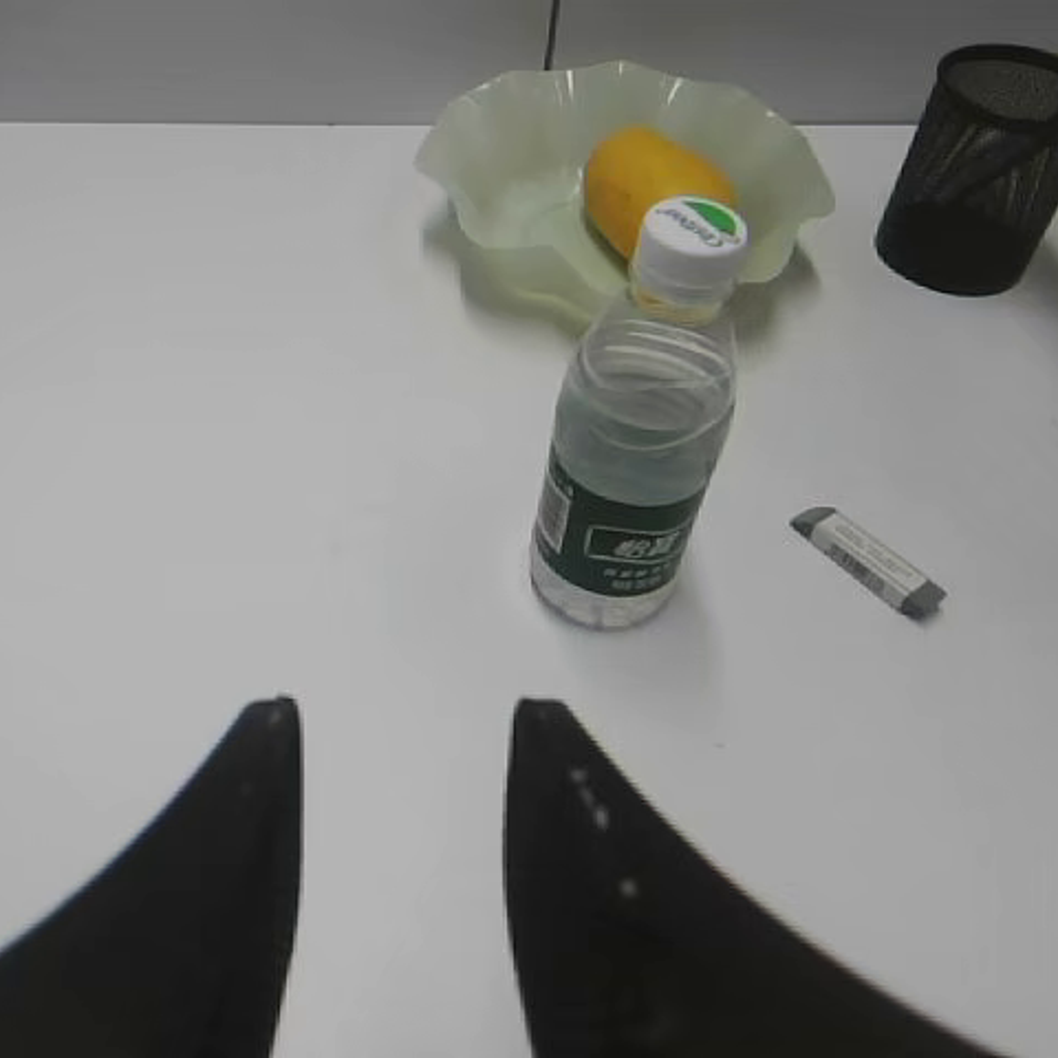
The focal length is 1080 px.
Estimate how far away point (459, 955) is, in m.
0.332
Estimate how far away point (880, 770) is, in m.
0.375
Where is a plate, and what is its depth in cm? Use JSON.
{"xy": [499, 153], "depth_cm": 61.0}
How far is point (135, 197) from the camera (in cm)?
62.6
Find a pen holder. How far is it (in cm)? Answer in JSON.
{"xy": [979, 173], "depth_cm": 52.3}
